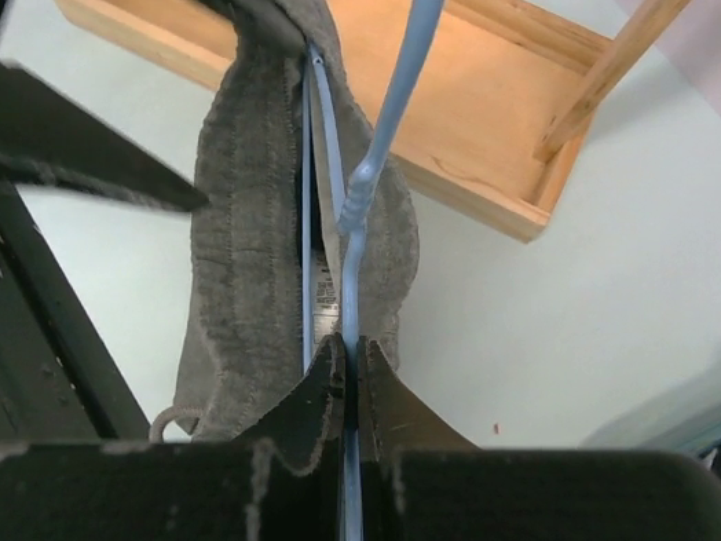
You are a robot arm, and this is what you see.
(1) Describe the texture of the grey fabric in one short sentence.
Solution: The grey fabric looks soft and ribbed, with visible lines of stitching.
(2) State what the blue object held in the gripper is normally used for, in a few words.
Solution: Hanging up clothes
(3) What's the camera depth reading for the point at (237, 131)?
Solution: Maybe 24 centimetres.
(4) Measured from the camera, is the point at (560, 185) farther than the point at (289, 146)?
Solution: yes
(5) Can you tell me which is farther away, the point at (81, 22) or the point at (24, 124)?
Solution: I think the point at (81, 22).
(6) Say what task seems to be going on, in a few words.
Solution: Handling a hanger with a grey cloth item
